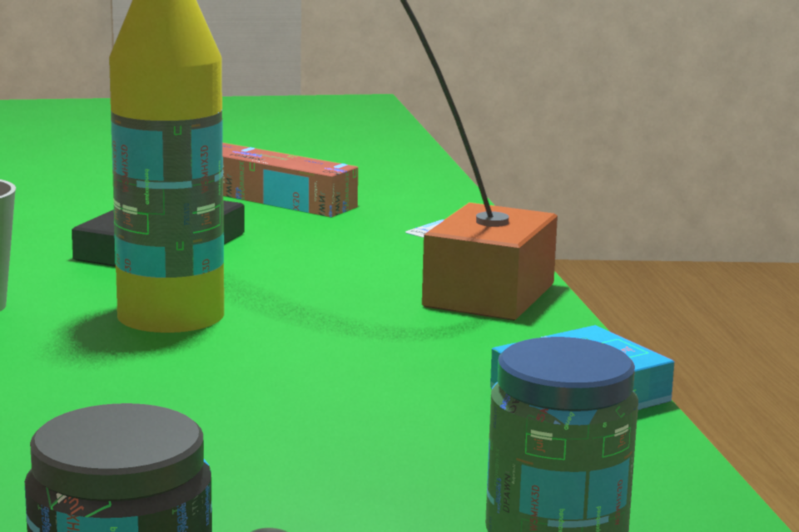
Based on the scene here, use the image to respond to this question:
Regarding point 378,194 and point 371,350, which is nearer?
point 371,350

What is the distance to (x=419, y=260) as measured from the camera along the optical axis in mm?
1282

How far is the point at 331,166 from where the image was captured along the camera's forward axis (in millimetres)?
1413

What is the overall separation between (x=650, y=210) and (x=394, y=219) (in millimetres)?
2737

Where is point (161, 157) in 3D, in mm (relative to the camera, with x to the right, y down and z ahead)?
(-159, -73, 1071)

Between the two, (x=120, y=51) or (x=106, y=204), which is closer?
(x=120, y=51)

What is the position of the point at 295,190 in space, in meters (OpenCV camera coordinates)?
(-0.092, -0.066, 1.408)

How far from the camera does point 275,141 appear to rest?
1.666 meters

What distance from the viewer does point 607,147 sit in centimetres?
400.2

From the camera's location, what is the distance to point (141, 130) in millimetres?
1067

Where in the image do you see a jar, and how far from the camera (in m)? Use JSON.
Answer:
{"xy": [119, 472], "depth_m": 0.656}

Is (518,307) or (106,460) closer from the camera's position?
(106,460)

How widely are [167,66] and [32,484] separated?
43.5cm

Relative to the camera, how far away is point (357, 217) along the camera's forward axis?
1.398m

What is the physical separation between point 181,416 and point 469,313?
474 millimetres

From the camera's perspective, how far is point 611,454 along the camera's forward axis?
0.782 metres

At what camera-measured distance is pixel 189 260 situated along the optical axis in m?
1.097

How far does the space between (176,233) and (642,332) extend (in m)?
2.584
